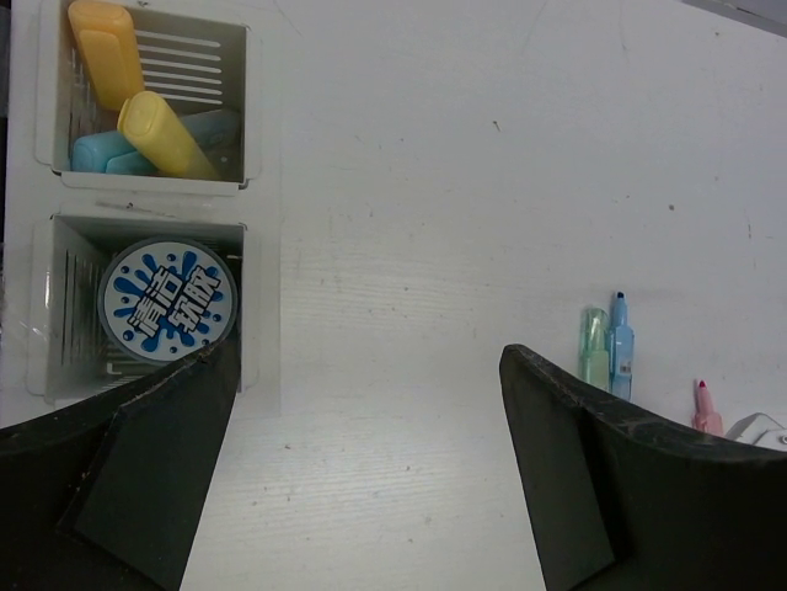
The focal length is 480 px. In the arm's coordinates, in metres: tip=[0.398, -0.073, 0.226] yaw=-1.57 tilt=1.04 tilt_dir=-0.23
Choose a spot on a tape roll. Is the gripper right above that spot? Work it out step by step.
Tape roll: at (166, 302)
Spot straight below the gripper: (274, 353)
Gap right in the image ≈ -0.066 m
Gap up in the image ≈ 0.025 m
Image right, in the arm's axes = (cos(yaw), sin(yaw)) = (cos(-1.57), sin(-1.57)) = (0.001, -1.000)
Image up, in the arm's axes = (-sin(yaw), cos(yaw)) = (1.000, 0.001)
Move = gap right × image right + gap up × image up = -0.066 × (0.001, -1.000) + 0.025 × (1.000, 0.001) = (0.025, 0.066) m
Goal = tip + move = (0.398, -0.073) + (0.025, 0.066) = (0.423, -0.007) m
Length of the move = √(0.025² + 0.066²) = 0.071 m
Lined up (within 0.02 m)? 0.071 ≥ 0.02, so no
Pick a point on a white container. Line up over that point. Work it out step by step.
White container: at (252, 185)
Spot straight below the gripper: (274, 353)
Gap right in the image ≈ -0.030 m
Gap up in the image ≈ 0.075 m
Image right, in the arm's axes = (cos(yaw), sin(yaw)) = (cos(-1.57), sin(-1.57)) = (0.001, -1.000)
Image up, in the arm's axes = (-sin(yaw), cos(yaw)) = (1.000, 0.001)
Move = gap right × image right + gap up × image up = -0.030 × (0.001, -1.000) + 0.075 × (1.000, 0.001) = (0.075, 0.030) m
Goal = tip + move = (0.398, -0.073) + (0.075, 0.030) = (0.473, -0.043) m
Length of the move = √(0.075² + 0.030²) = 0.081 m
Lined up before moving (within 0.02 m)? 0.081 ≥ 0.02, so no
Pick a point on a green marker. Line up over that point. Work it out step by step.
Green marker: at (594, 349)
Spot straight below the gripper: (274, 353)
Gap right in the image ≈ 0.274 m
Gap up in the image ≈ 0.003 m
Image right, in the arm's axes = (cos(yaw), sin(yaw)) = (cos(-1.57), sin(-1.57)) = (0.001, -1.000)
Image up, in the arm's axes = (-sin(yaw), cos(yaw)) = (1.000, 0.001)
Move = gap right × image right + gap up × image up = 0.274 × (0.001, -1.000) + 0.003 × (1.000, 0.001) = (0.003, -0.274) m
Goal = tip + move = (0.398, -0.073) + (0.003, -0.274) = (0.401, -0.347) m
Length of the move = √(0.003² + (-0.274)²) = 0.274 m
Lined up before moving (within 0.02 m)? 0.274 ≥ 0.02, so no
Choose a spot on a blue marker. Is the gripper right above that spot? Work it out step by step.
Blue marker: at (621, 351)
Spot straight below the gripper: (274, 353)
Gap right in the image ≈ 0.301 m
Gap up in the image ≈ 0.001 m
Image right, in the arm's axes = (cos(yaw), sin(yaw)) = (cos(-1.57), sin(-1.57)) = (0.001, -1.000)
Image up, in the arm's axes = (-sin(yaw), cos(yaw)) = (1.000, 0.001)
Move = gap right × image right + gap up × image up = 0.301 × (0.001, -1.000) + 0.001 × (1.000, 0.001) = (0.001, -0.301) m
Goal = tip + move = (0.398, -0.073) + (0.001, -0.301) = (0.399, -0.374) m
Length of the move = √(0.001² + (-0.301)²) = 0.301 m
Lined up (within 0.02 m)? 0.301 ≥ 0.02, so no
